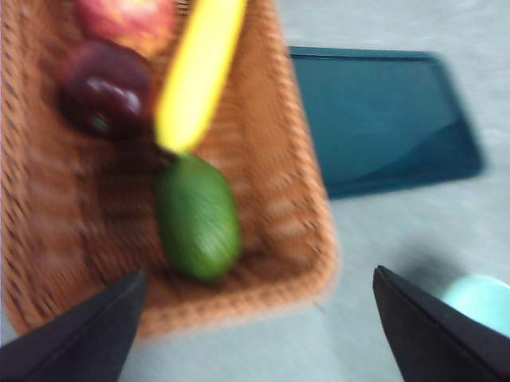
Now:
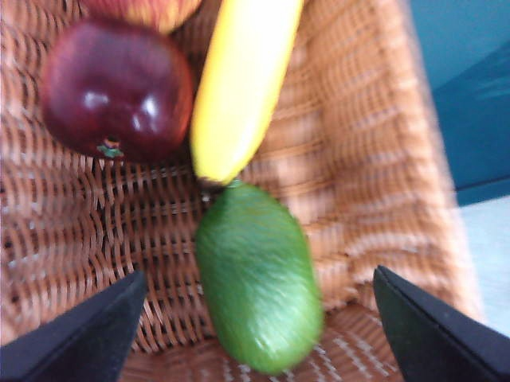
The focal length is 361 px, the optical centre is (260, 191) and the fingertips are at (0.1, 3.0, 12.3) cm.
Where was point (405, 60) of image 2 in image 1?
[290, 93]
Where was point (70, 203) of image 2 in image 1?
[60, 162]
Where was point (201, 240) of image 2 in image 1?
[159, 188]
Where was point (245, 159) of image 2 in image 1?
[192, 140]
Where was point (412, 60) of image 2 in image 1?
[295, 95]
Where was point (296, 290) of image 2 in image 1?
[224, 222]
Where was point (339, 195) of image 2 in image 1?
[253, 180]
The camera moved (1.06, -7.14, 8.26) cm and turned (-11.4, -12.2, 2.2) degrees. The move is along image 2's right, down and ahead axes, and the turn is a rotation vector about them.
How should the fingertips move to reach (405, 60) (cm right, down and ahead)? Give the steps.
Same point in image 1: (290, 93)
Lens distortion: small
Without the rotation = (290, 93) rotated by (11.4, 12.2, -2.2) degrees = (370, 1)
Shift in y = 1 - 60 = -59 px
Pixels from centre = 1 - 191 = -190 px
Depth = (focal length * move down - pixels from centre * move ahead) / shift = (361 * (-7.14) - (-190) * 8.26) / (-59) = (-2577.54 - (-1569.4)) / (-59) = -1008.14 / (-59) = 17.1 cm
Right of the camera = (x - centre x) * depth / focal length = (405 - 260) * 17.1 / 361 = 6.9 cm
Down from the camera = (y - centre y) * depth / focal length = (60 - 191) * 17.1 / 361 = -6.2 cm
Offset = (right, down, depth) - fingertips = (6.9, -6.2, 17.1) - (0.1, 3.0, 12.3) = (6.8, -9.2, 4.8) cm
Between the fingers? no
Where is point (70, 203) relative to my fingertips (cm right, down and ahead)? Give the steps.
Same point in image 1: (60, 162)
Lens distortion: small
Without the rotation = (60, 162) rotated by (11.4, 12.2, -2.2) degrees = (144, 99)
Shift in y = 99 - 203 = -104 px
Pixels from centre = 99 - 191 = -92 px
Depth = (focal length * move down - pixels from centre * move ahead) / shift = (361 * (-7.14) - (-92) * 8.26) / (-104) = (-2577.54 - (-759.92)) / (-104) = -1817.62 / (-104) = 17.5 cm
Right of the camera = (x - centre x) * depth / focal length = (70 - 260) * 17.5 / 361 = -9.2 cm
Down from the camera = (y - centre y) * depth / focal length = (203 - 191) * 17.5 / 361 = 0.6 cm
Offset = (right, down, depth) - fingertips = (-9.2, 0.6, 17.5) - (0.1, 3.0, 12.3) = (-9.3, -2.4, 5.2) cm
Between the fingers? no
